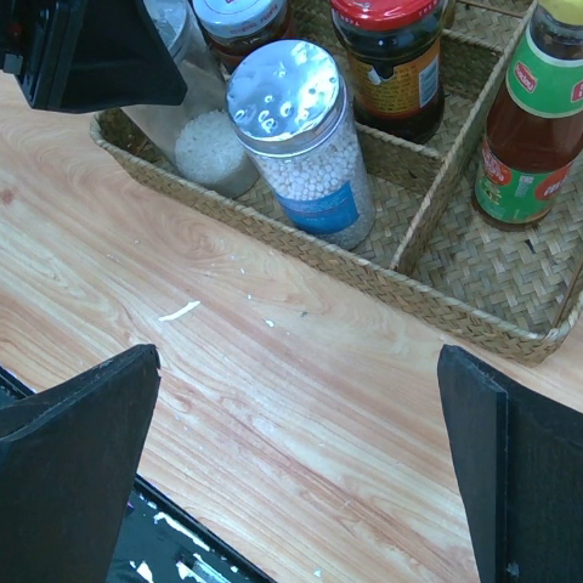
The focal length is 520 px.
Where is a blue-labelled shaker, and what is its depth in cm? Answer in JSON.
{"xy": [305, 139], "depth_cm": 24.1}
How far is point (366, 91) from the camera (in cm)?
33.3
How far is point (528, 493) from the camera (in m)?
0.087
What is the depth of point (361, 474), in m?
0.332
